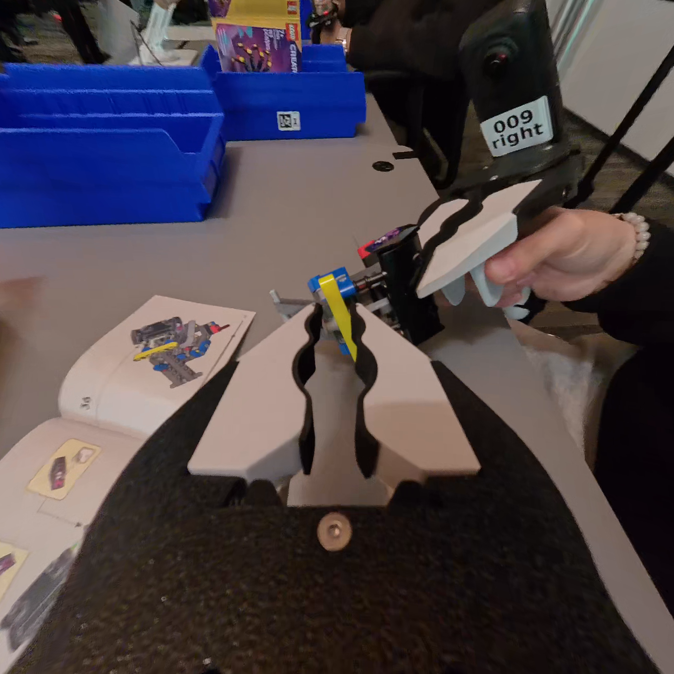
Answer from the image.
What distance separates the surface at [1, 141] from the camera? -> 26 cm
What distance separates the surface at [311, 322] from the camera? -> 12 cm
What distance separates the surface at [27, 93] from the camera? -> 38 cm
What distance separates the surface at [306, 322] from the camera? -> 12 cm
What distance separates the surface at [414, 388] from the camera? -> 9 cm
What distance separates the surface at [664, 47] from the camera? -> 189 cm
